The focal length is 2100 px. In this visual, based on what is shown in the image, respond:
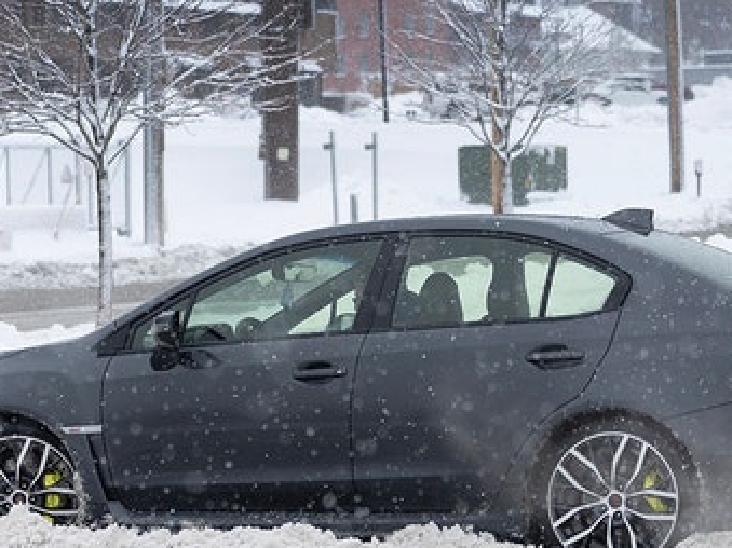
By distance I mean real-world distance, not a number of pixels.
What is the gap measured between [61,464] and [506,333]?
2037mm

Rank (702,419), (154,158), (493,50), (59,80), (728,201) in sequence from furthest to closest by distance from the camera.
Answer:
(728,201) → (154,158) → (493,50) → (59,80) → (702,419)

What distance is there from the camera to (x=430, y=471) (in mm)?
8252

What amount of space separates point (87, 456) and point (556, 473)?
2.04 meters

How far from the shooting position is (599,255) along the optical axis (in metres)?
8.32

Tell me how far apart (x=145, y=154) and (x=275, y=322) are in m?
20.1

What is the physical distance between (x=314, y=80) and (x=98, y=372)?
60.0 m

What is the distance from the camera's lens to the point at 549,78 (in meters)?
25.6

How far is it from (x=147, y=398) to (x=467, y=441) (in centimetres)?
142

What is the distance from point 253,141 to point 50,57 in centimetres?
2987

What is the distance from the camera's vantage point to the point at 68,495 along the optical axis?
8.85 m

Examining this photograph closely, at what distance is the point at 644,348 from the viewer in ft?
26.1

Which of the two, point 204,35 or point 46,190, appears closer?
point 204,35

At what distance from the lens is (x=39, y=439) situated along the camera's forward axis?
29.1 feet

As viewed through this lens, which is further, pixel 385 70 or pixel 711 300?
pixel 385 70

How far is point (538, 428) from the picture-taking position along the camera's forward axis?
315 inches

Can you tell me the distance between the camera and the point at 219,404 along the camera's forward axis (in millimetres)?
8605

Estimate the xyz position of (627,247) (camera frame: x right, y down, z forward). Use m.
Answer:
(1.03, -0.11, 8.35)

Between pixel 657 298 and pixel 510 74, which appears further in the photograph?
pixel 510 74

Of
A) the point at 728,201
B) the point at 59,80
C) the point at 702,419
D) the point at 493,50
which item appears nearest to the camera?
the point at 702,419

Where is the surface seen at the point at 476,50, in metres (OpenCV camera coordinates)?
(1.29, -2.63, 24.90)

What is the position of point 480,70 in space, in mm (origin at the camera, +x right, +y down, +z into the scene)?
(1373, -2454, 25449)

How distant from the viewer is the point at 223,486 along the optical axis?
339 inches
